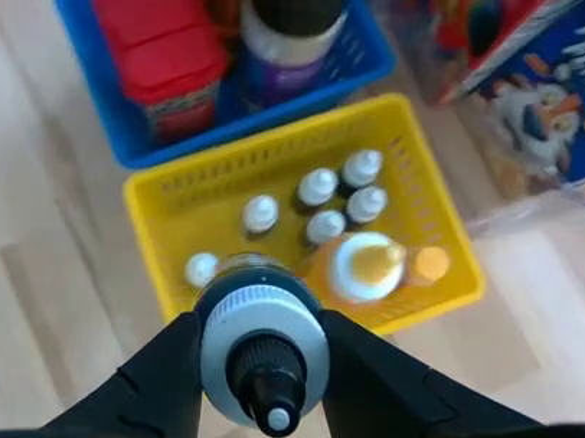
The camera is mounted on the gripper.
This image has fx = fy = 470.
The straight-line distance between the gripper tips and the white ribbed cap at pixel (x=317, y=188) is 6.0 in.
